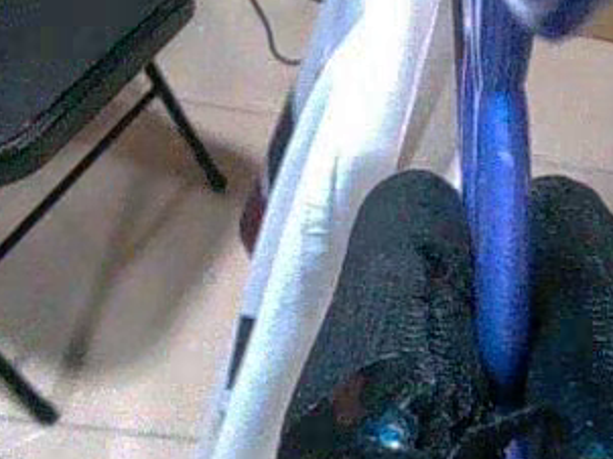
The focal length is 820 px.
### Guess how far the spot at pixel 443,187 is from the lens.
Roughly 8.2 centimetres from the viewpoint.

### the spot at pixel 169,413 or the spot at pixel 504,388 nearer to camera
the spot at pixel 504,388

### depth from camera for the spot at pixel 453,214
It's roughly 7.8 centimetres from the lens.

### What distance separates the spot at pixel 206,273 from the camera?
Its depth is about 112.2 centimetres.

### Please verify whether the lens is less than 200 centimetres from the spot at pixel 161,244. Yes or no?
yes

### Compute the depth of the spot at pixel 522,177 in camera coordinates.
Around 6.8 centimetres.

